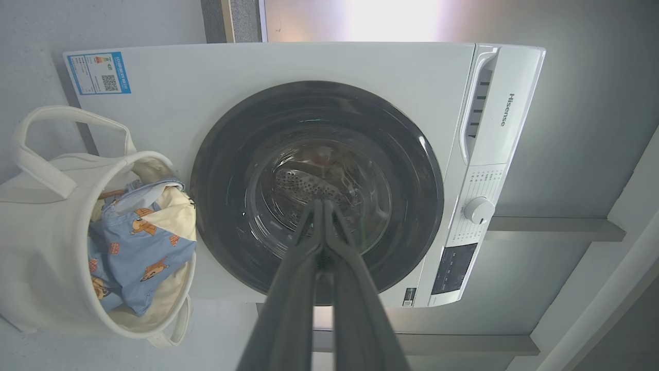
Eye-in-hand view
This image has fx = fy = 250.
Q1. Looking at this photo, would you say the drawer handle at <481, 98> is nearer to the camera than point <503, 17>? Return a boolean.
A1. true

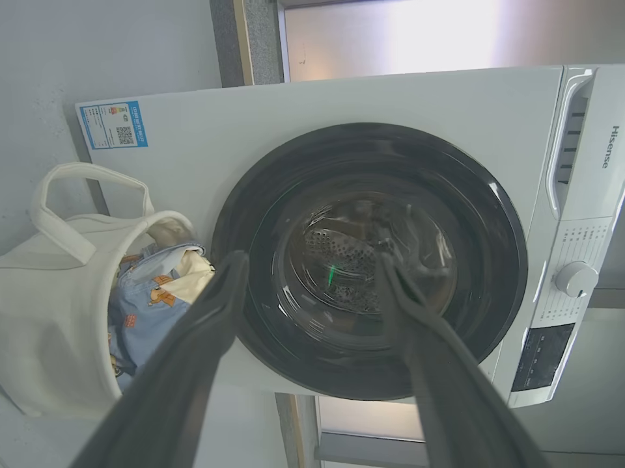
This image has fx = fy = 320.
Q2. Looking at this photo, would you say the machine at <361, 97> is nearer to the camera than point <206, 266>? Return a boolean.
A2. true

